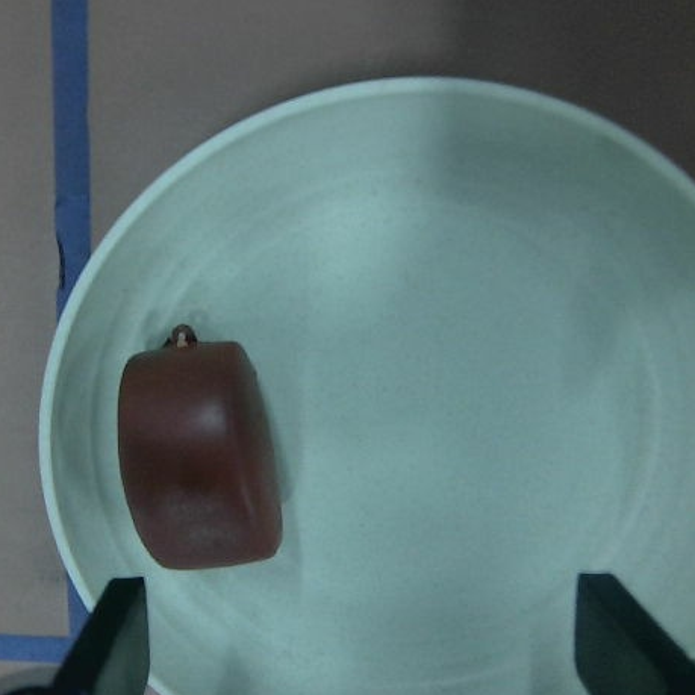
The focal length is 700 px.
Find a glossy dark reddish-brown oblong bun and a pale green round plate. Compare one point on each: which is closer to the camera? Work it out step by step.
Glossy dark reddish-brown oblong bun: at (193, 421), depth ≈ 17.2 cm
Pale green round plate: at (504, 326), depth ≈ 20.0 cm
Depths: 17.2 < 20.0
Answer: glossy dark reddish-brown oblong bun
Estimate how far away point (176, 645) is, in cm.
21.1
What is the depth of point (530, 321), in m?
0.20
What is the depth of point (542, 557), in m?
0.21
